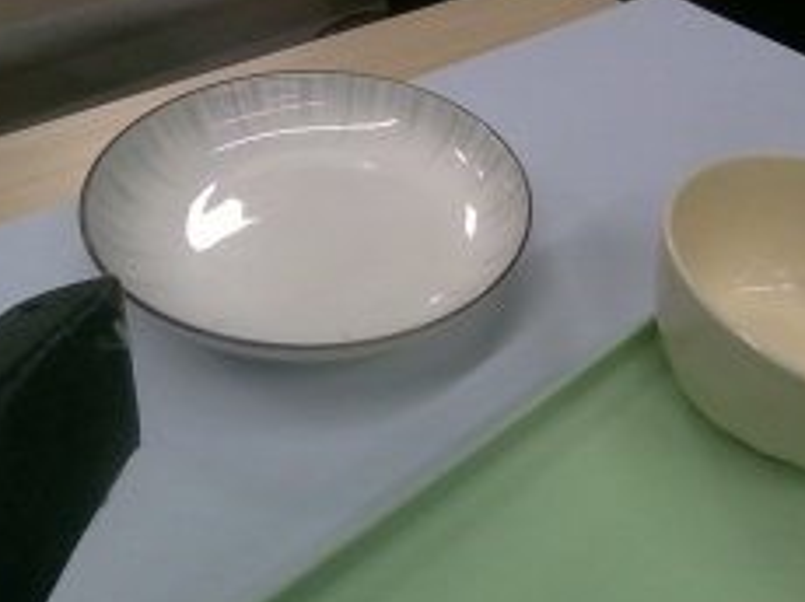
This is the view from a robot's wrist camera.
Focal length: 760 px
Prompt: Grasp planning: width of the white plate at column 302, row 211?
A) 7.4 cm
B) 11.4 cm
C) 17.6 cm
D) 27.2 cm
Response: C

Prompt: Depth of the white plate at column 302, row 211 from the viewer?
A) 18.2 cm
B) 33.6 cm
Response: B

